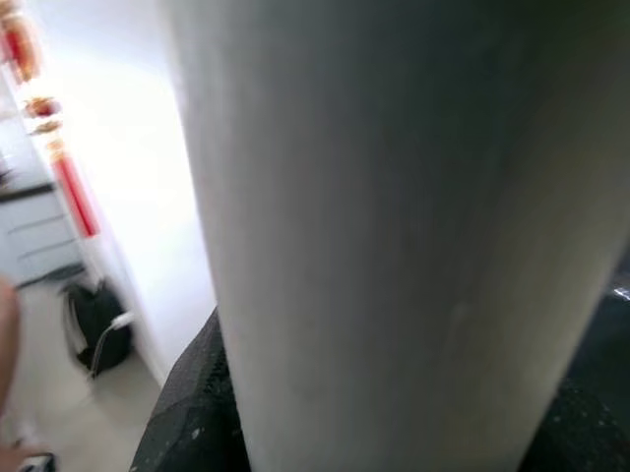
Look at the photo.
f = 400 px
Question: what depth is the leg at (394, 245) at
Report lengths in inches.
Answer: Depth: 1.9 in.

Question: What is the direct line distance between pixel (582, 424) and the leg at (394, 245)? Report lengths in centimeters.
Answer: Just about 4.6 cm.

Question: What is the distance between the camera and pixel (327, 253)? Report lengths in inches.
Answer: Maybe 2.0 in.

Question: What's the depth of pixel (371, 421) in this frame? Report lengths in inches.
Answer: Around 2.4 in.

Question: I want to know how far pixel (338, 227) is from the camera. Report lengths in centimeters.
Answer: It's about 5.0 cm away.

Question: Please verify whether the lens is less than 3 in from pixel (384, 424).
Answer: yep

